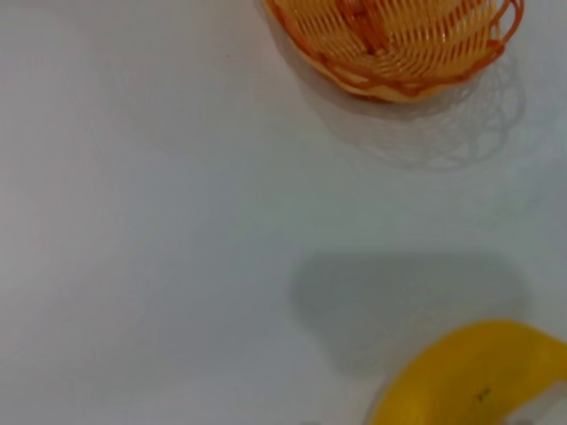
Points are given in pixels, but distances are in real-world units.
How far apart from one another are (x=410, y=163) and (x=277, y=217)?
7.1cm

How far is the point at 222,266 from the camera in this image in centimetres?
22.9

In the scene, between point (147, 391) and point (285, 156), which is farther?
point (285, 156)

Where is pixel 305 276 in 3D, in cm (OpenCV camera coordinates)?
(0.7, 2.7, 23.0)

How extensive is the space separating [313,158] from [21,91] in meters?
0.141

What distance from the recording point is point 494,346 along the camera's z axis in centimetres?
20.3

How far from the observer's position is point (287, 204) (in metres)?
0.243

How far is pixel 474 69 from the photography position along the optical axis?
0.237 metres

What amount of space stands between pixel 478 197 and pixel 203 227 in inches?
5.08

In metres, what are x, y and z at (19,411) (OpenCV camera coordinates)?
(-0.099, 0.073, 0.199)

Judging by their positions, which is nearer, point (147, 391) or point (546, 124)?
point (147, 391)

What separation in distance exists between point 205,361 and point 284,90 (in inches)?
5.37

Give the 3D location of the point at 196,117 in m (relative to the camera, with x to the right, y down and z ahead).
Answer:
(-0.045, -0.046, 0.258)

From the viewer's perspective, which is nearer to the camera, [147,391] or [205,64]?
[147,391]

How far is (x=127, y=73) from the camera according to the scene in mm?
265

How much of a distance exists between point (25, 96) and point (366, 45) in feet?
0.554

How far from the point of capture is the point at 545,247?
0.246 m

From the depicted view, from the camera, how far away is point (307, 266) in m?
0.232

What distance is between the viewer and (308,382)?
0.212m

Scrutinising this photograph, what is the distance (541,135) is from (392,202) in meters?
0.090

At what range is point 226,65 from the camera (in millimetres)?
272
